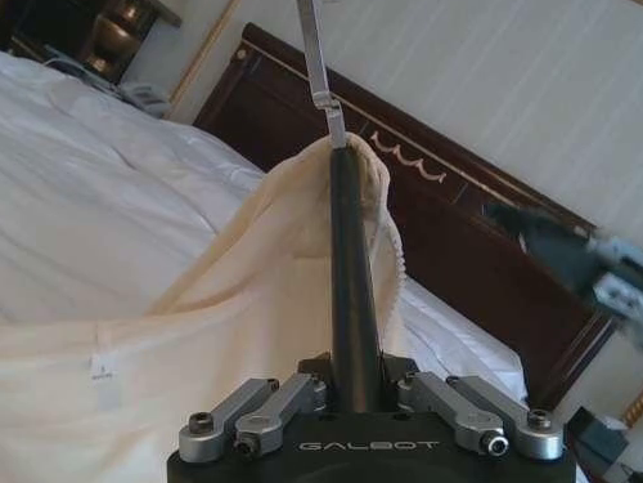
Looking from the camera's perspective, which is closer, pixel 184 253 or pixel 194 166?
pixel 184 253

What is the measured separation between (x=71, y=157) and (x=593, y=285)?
0.880 meters

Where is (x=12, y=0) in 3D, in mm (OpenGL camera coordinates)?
(-1830, 1424, -3028)

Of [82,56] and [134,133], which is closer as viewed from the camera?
[134,133]

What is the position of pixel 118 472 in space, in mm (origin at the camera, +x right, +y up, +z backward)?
(-115, -131, -285)

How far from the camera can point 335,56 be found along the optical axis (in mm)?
2227

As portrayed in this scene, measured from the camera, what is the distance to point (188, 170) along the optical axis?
1.179 m

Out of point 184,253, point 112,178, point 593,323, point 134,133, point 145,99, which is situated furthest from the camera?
point 145,99

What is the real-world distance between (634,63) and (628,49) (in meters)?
0.058

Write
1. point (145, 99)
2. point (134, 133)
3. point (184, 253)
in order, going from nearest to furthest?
point (184, 253)
point (134, 133)
point (145, 99)

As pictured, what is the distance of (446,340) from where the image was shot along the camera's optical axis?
1.123 meters

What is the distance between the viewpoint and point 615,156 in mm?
1792

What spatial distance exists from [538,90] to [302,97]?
3.107 ft

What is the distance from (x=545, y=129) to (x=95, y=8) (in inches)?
109.24

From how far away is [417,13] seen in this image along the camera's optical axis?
2.106 m

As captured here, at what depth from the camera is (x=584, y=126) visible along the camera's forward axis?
1837mm

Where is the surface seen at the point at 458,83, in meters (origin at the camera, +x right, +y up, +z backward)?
(0.544, 0.627, -2.014)

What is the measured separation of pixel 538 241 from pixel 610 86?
6.158ft

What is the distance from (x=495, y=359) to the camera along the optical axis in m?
1.437

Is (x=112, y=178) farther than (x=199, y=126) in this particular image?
No

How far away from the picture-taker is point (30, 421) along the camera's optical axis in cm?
28.4

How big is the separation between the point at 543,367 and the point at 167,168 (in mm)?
1427

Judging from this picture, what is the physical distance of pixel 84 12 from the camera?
126.11 inches
